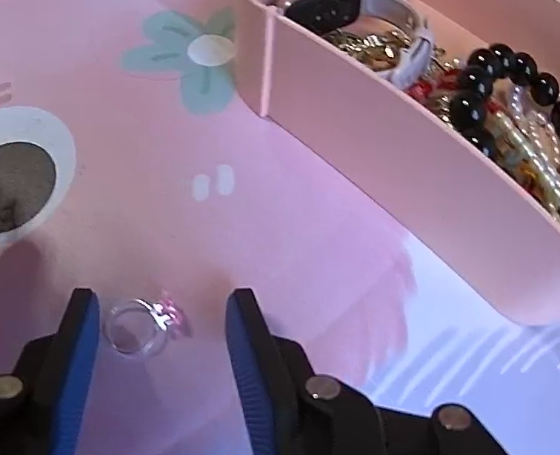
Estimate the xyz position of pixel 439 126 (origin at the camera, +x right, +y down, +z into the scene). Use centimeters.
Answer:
(4.4, -2.5, 11.4)

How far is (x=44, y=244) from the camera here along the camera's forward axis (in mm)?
135

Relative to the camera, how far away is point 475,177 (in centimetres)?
11.6

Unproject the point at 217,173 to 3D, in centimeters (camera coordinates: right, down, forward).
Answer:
(-2.2, -1.9, 15.6)

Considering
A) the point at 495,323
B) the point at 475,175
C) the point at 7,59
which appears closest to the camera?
the point at 475,175

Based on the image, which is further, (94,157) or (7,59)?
(7,59)

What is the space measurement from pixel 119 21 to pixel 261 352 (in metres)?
0.174

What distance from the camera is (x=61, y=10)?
19.4 cm

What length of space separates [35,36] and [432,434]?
0.737ft

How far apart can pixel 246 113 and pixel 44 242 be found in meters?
0.089

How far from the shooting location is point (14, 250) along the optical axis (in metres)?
0.132

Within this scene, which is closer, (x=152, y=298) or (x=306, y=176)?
(x=152, y=298)

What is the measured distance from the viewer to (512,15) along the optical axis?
0.185 metres

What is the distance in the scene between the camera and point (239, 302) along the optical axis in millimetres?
112

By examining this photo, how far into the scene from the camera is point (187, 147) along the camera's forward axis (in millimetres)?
159

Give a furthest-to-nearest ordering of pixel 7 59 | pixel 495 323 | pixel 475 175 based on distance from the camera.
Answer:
1. pixel 7 59
2. pixel 495 323
3. pixel 475 175

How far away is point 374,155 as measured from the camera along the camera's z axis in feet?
0.463

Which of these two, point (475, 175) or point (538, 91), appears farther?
point (538, 91)

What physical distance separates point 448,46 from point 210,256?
157mm

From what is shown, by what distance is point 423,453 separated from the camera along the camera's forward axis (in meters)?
0.076

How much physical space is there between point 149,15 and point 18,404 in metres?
0.186

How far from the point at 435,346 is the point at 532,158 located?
0.234ft

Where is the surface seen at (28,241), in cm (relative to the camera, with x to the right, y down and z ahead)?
(-8.3, 0.6, 13.5)
